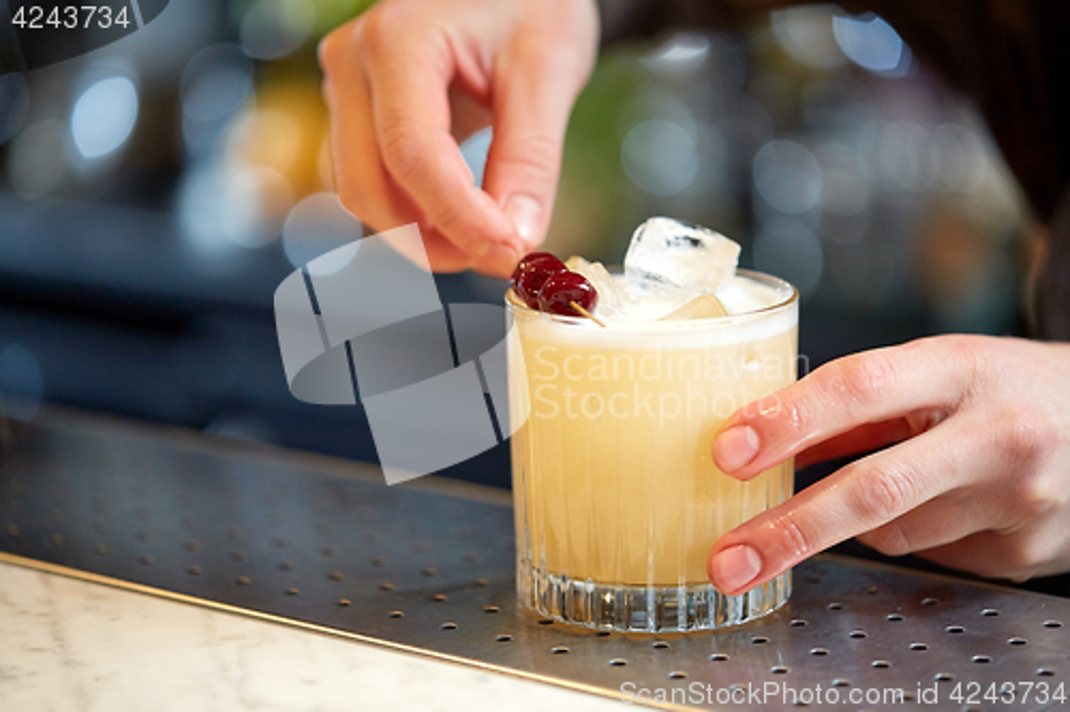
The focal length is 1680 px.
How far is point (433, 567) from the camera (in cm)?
53.1
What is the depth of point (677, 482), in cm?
46.9
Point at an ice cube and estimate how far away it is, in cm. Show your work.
Pixel: (681, 255)
Opposite edges: (628, 249), (735, 264)
Apparent size = sqrt((735 - 628)^2 + (264 - 249)^2) = 108 px
True size: about 3.2 cm
Depth = focal length * true size / apparent size = 1680 * 3.2 / 108 = 49.8 cm
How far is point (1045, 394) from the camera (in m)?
0.497
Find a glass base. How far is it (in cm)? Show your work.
Pixel: (645, 604)
Opposite edges: (521, 599), (777, 608)
Apparent size = sqrt((777 - 521)^2 + (608 - 599)^2) = 256 px
True size: about 7.4 cm
Depth = focal length * true size / apparent size = 1680 * 7.4 / 256 = 48.6 cm
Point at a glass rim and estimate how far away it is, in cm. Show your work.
Pixel: (677, 321)
Opposite edges: (512, 313), (797, 302)
Apparent size = sqrt((797 - 512)^2 + (313 - 302)^2) = 285 px
True size: about 8.3 cm
Depth = focal length * true size / apparent size = 1680 * 8.3 / 285 = 48.9 cm
